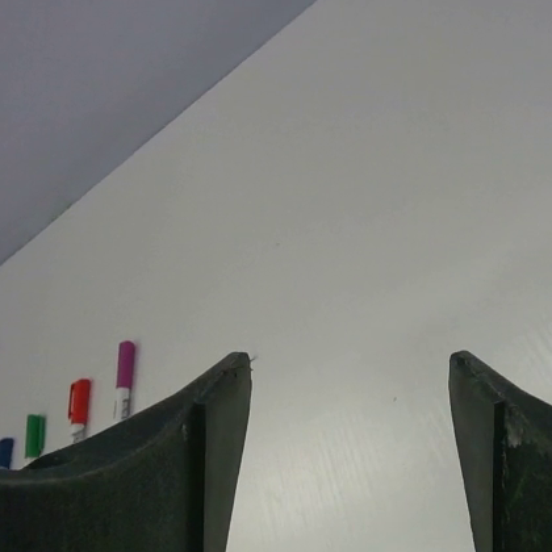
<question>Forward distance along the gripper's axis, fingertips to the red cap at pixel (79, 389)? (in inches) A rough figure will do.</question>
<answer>Around 6 in forward.</answer>
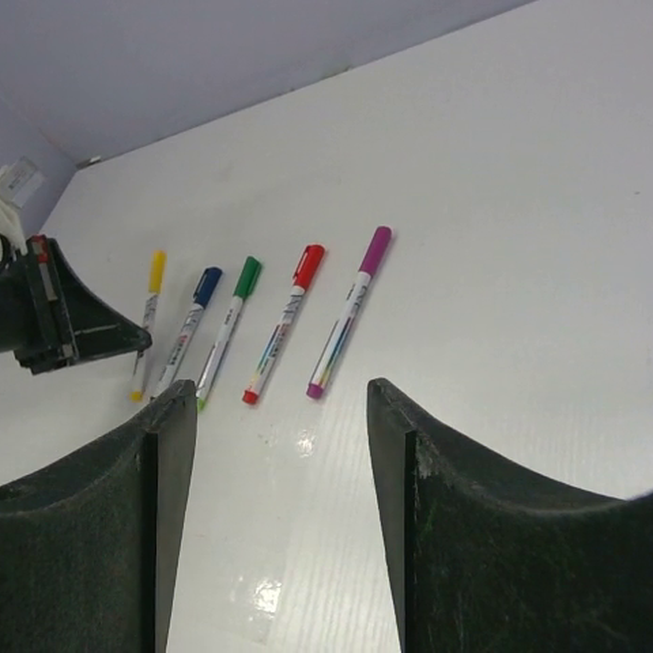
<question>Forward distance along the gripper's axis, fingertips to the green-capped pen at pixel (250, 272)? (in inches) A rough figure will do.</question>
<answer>Around 10 in forward.</answer>
